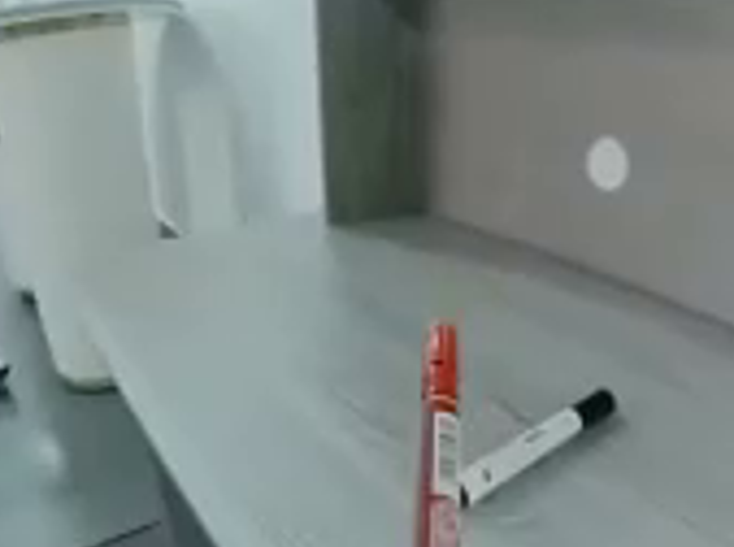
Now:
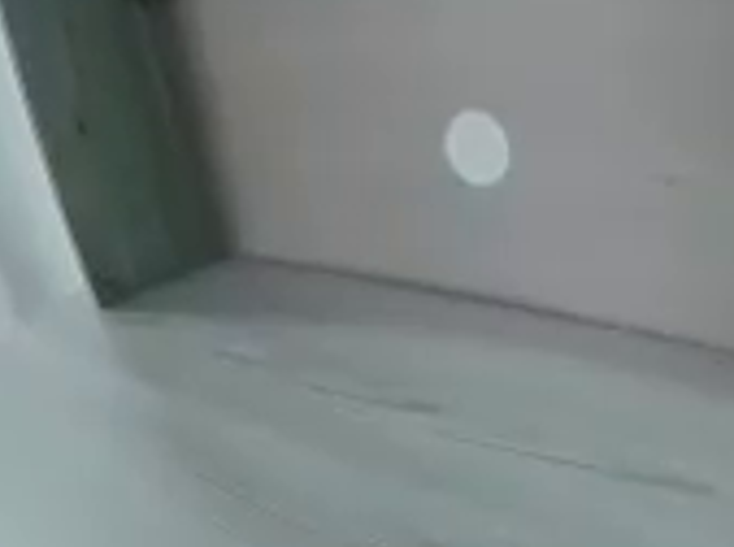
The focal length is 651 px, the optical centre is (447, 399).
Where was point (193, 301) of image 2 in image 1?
[394, 235]
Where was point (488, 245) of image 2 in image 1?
[600, 234]
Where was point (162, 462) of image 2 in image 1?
[349, 301]
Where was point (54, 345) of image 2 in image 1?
[290, 236]
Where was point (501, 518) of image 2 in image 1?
[539, 364]
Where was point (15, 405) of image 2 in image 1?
[258, 259]
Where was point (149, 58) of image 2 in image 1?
[405, 63]
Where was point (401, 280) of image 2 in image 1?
[539, 251]
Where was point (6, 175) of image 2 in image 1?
[270, 126]
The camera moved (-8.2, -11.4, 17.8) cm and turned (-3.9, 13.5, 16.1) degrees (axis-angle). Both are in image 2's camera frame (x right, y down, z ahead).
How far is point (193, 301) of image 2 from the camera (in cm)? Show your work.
In image 1: (394, 235)
Lens distortion: too large to triangulate
Estimated depth ~ 52.5 cm
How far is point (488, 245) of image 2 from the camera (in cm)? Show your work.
In image 1: (600, 234)
Lens distortion: small
Corrected for the turn = (600, 234) rotated by (3.9, -13.5, -16.1) degrees = (390, 175)
Shift in x = 390 - 488 = -98 px
Pixels from centre = 390 - 447 = -57 px
Depth = (focal length * move right - pixels from centre * move ahead) / shift = (651 * (-8.2) - (-57) * 17.8) / (-98) = (-5338.2 - (-1014.6)) / (-98) = -4323.6 / (-98) = 44.1 cm
